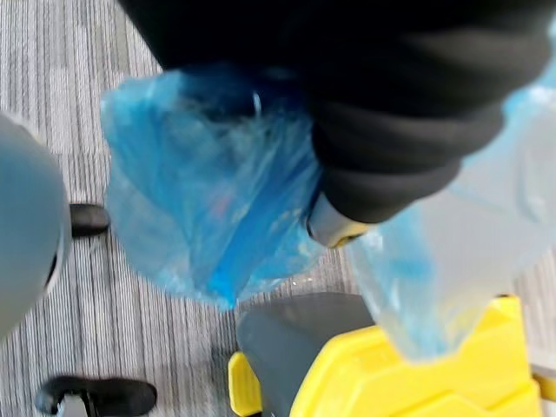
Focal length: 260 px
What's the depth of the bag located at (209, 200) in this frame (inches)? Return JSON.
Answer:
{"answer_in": 4.2}
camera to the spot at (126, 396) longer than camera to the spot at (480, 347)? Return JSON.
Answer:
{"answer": true}
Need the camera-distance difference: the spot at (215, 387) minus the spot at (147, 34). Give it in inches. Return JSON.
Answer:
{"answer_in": 18.7}
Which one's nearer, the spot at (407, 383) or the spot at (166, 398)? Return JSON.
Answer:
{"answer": "spot at (407, 383)"}
